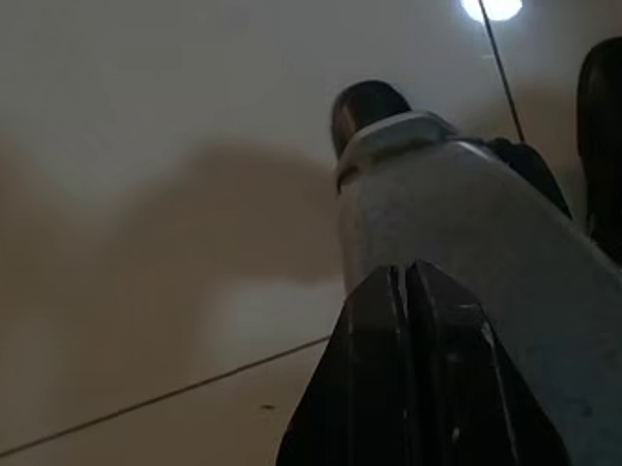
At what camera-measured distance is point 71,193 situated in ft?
1.981

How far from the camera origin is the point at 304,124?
0.608m

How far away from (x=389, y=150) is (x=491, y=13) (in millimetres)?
316

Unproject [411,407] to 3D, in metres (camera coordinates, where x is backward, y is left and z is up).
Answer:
(-0.079, -0.011, -0.019)

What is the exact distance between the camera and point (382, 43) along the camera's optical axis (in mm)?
598

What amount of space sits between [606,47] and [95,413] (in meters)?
0.531

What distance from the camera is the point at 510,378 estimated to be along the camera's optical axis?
83 millimetres

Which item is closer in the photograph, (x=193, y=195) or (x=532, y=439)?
(x=532, y=439)

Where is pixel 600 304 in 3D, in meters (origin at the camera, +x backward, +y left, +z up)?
(-0.131, -0.052, -0.013)

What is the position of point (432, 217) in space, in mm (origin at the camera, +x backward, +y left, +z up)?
(-184, -30, 4)

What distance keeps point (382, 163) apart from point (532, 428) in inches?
9.89

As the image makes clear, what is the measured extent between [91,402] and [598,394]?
596mm

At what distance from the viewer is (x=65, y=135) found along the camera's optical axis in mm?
594

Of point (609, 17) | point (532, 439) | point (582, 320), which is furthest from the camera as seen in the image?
point (609, 17)

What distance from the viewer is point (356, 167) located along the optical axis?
343mm

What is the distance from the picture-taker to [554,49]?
1.969 ft

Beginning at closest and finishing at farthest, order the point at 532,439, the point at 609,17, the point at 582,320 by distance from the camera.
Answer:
the point at 532,439 < the point at 582,320 < the point at 609,17

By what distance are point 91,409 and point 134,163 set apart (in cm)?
21.7

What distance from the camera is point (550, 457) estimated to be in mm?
74

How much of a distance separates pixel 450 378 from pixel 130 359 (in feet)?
1.935

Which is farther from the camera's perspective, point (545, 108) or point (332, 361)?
point (545, 108)

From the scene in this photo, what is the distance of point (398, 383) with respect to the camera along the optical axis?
8.2cm

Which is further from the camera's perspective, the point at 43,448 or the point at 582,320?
the point at 43,448
